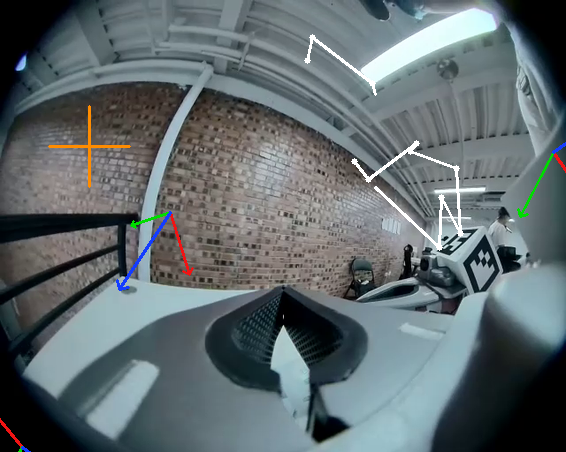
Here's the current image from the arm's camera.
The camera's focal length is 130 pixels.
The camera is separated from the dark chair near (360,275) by two hundred thirteen centimetres.
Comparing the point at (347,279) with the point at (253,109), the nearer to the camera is the point at (253,109).
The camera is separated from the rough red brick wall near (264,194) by one hundred twenty-nine centimetres.
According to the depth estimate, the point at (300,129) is one hundred forty-two centimetres from the camera.
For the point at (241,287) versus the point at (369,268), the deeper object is the point at (369,268).
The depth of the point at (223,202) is one hundred twelve centimetres.
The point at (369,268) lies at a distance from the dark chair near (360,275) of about twenty-nine centimetres.
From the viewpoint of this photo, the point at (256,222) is one hundred twenty-seven centimetres away.
